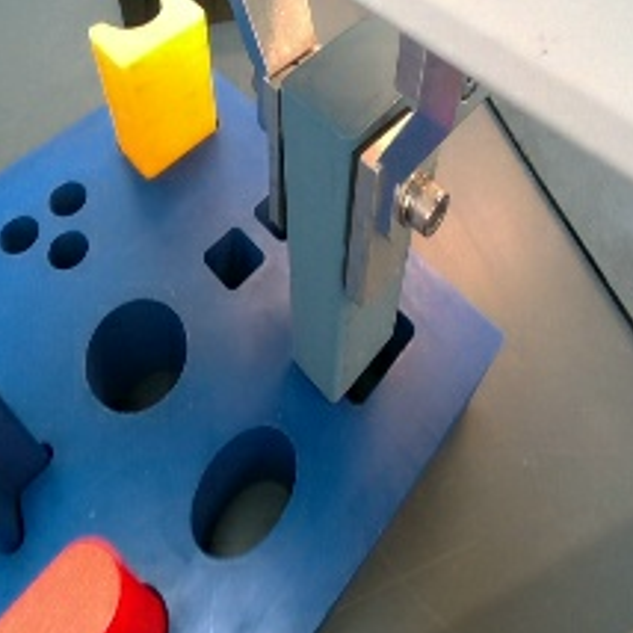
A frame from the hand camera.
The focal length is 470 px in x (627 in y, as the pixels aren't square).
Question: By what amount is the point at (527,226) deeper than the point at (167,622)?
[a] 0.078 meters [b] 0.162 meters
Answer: [b]

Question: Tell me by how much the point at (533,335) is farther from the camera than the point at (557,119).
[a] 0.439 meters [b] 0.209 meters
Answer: [b]

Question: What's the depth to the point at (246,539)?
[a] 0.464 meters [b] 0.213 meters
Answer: [b]

